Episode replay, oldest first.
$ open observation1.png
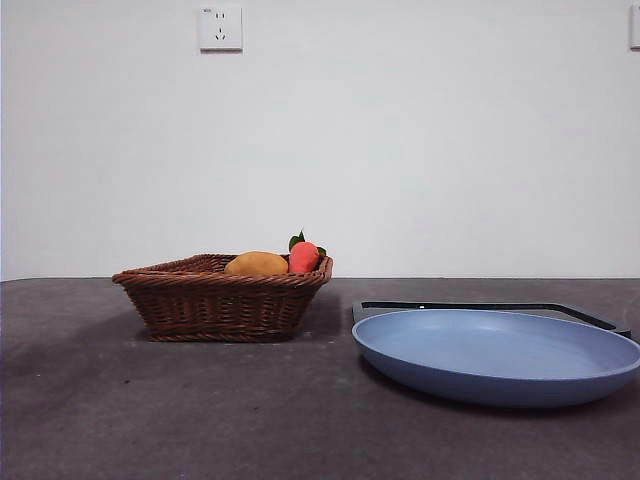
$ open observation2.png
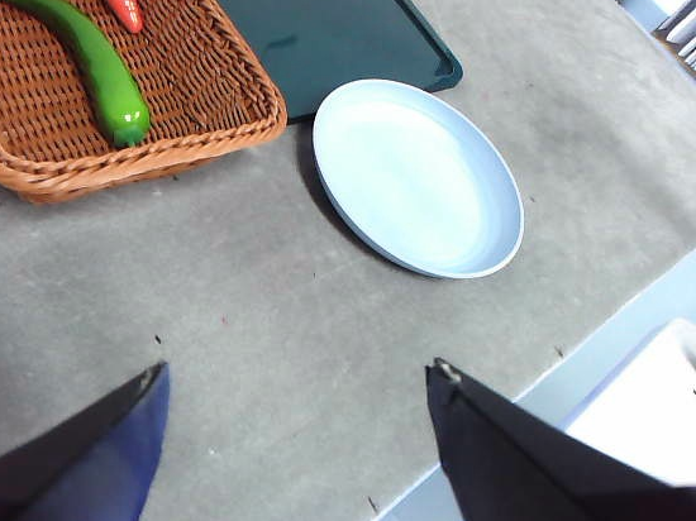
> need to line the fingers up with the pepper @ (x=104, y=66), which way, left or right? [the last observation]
left
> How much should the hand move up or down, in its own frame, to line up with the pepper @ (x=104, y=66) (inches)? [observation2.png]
up 2.4 inches
